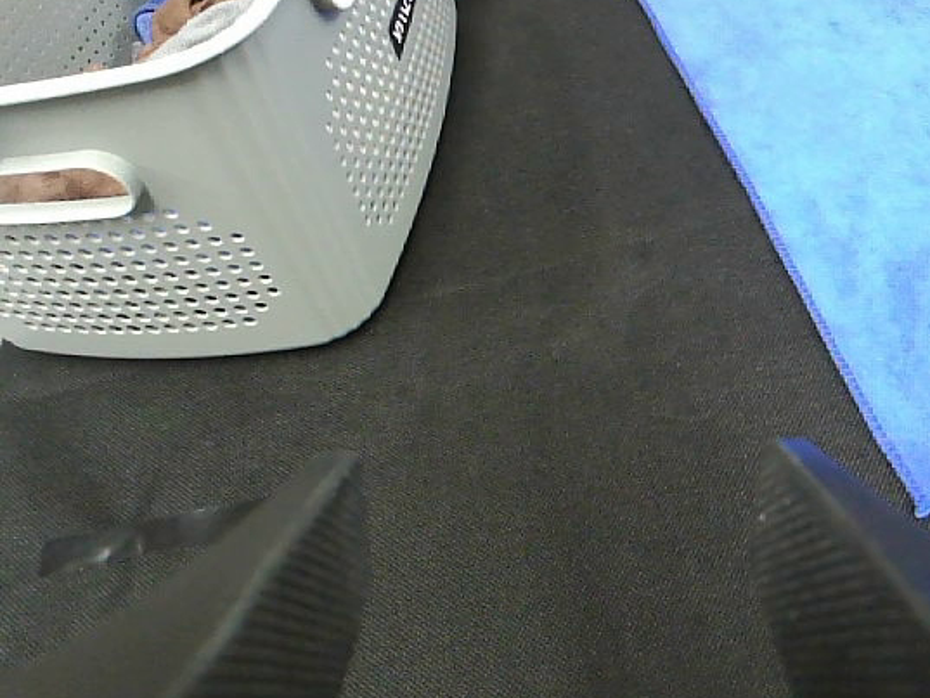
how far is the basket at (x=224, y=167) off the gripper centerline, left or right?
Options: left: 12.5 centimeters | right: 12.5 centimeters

left: 12.5 centimeters

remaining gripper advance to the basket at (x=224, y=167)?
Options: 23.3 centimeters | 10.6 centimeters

23.3 centimeters

